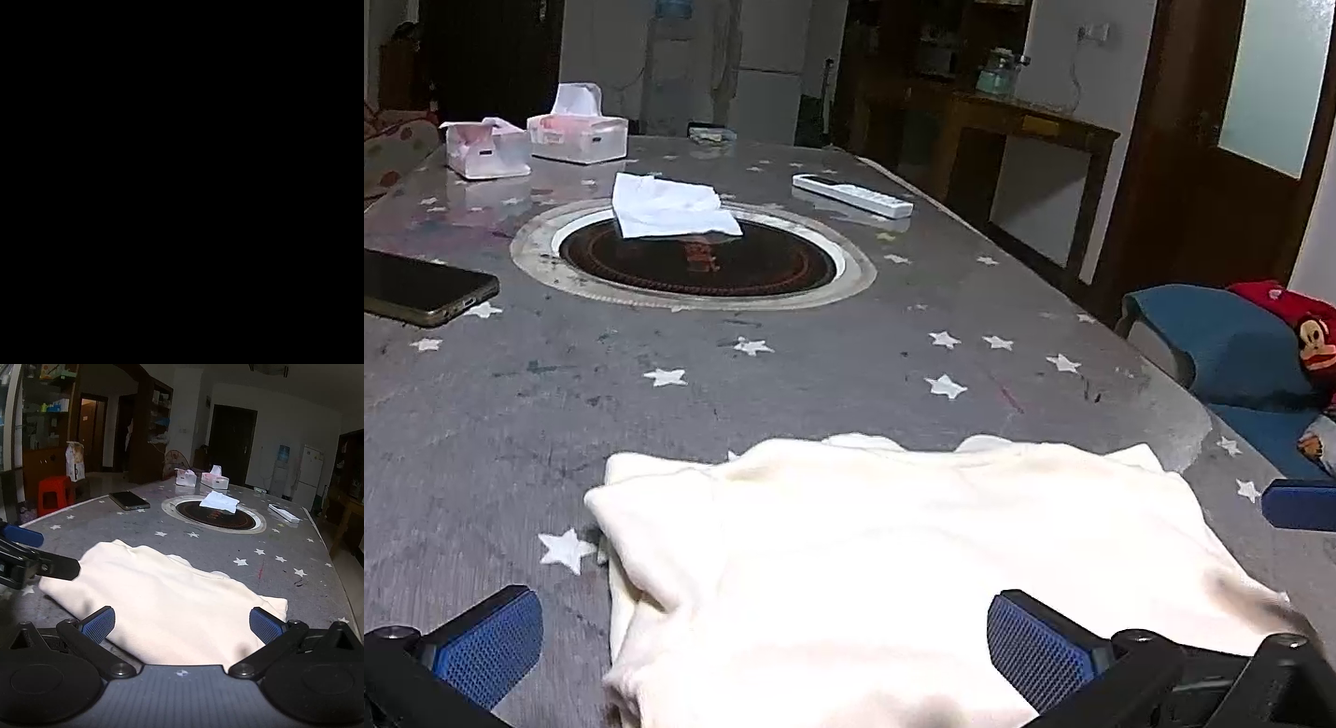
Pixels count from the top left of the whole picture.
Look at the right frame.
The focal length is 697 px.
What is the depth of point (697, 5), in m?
4.16
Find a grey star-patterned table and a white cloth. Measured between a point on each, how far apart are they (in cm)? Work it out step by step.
Grey star-patterned table: pixel (408, 440), depth ≈ 29.8 cm
White cloth: pixel (669, 208), depth ≈ 66.6 cm
Gap across the image ≈ 23.6 cm
Depth gap = 66.6 - 29.8 = 36.8 cm
Distance = √(gap across the image² + depth gap²) = √(23.6² + 36.8²) = 43.7 cm
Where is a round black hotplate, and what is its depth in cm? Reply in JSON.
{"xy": [698, 259], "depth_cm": 57.2}
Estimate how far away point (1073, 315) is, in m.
0.57
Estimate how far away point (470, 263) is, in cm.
50.2
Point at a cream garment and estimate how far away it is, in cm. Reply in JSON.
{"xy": [902, 571], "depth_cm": 22.8}
